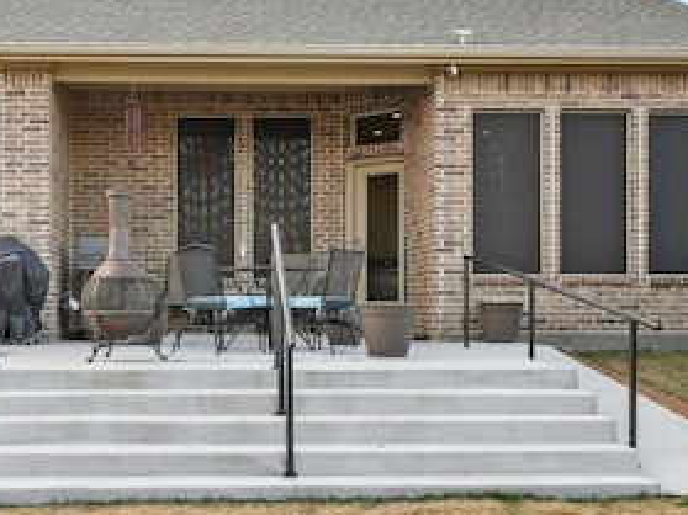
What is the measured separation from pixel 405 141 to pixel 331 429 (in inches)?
238

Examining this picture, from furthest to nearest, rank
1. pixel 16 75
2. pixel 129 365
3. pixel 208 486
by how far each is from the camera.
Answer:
pixel 16 75
pixel 129 365
pixel 208 486

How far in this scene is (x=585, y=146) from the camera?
38.0ft

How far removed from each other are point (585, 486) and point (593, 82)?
6.23 m

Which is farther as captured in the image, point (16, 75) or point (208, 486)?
point (16, 75)

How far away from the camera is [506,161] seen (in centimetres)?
1144

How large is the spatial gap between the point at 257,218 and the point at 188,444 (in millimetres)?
6200

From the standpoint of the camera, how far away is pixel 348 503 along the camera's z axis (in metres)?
5.98

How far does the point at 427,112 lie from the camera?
11.5 metres

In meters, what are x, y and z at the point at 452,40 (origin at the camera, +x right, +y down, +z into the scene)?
(1.14, -2.33, 11.51)

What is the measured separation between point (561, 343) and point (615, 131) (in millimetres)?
2340

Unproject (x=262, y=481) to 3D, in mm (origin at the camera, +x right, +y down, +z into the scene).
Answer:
(-475, 1299, 6051)

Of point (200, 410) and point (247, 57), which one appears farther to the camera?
point (247, 57)

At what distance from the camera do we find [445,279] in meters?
11.1

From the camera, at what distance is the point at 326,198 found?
12624 mm

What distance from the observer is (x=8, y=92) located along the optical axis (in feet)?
34.3

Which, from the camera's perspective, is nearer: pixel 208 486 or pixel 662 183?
pixel 208 486

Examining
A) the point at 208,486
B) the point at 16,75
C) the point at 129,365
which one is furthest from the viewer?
the point at 16,75

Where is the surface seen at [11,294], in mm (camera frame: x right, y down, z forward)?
(-3031, 336, 9267)

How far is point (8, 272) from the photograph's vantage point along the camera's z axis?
9.29 meters

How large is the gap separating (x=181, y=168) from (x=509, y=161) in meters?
3.78

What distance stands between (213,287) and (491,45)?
4.06 m

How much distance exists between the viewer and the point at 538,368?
752 cm
